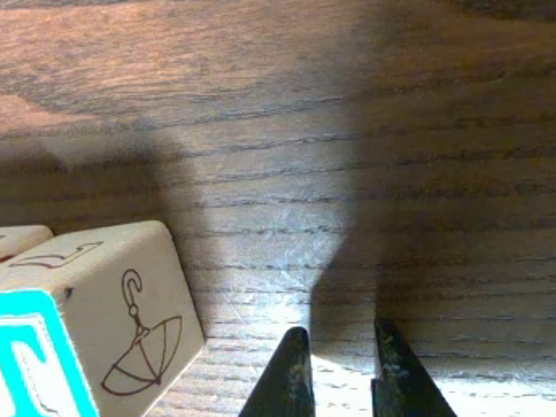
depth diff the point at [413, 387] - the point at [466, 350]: -0.022 meters
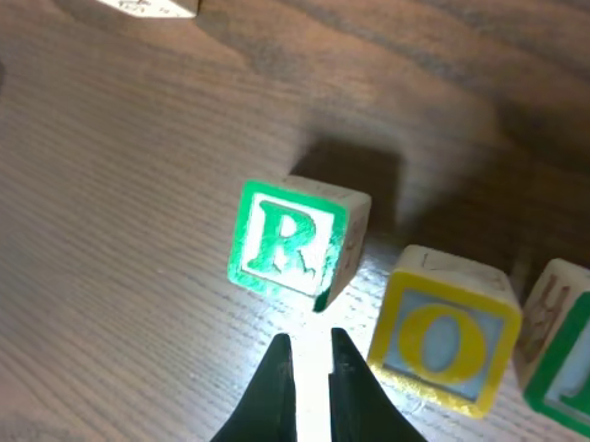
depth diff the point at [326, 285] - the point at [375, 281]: -0.026 meters
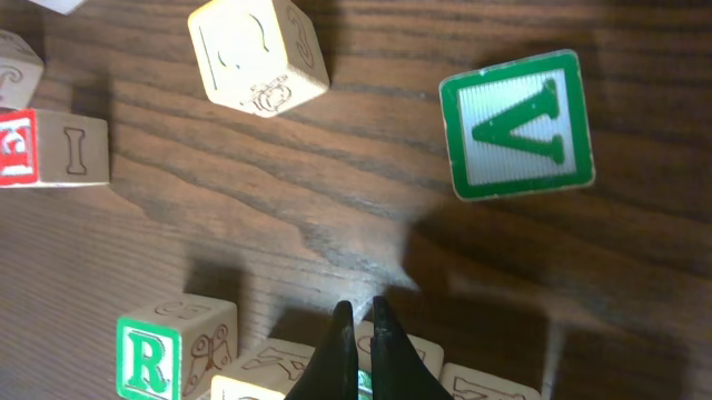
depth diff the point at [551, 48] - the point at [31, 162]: -0.037 meters
